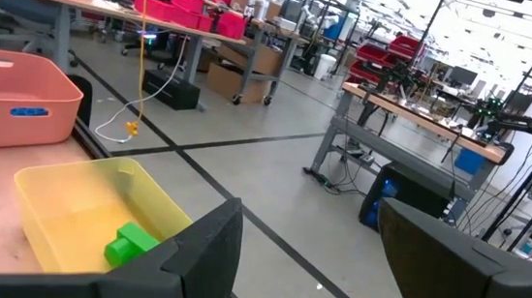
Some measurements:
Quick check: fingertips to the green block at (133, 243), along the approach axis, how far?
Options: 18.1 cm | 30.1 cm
18.1 cm
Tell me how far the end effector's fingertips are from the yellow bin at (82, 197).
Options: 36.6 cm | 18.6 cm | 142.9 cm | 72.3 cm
36.6 cm
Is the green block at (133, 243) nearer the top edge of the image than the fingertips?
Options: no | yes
no
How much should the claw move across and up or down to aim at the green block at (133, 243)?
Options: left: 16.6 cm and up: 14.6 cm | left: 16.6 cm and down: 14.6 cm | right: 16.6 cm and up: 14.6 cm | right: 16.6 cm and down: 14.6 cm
left: 16.6 cm and down: 14.6 cm
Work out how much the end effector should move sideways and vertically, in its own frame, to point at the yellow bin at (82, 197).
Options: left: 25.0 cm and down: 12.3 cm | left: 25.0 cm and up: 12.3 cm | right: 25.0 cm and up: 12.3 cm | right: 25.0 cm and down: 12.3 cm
left: 25.0 cm and down: 12.3 cm
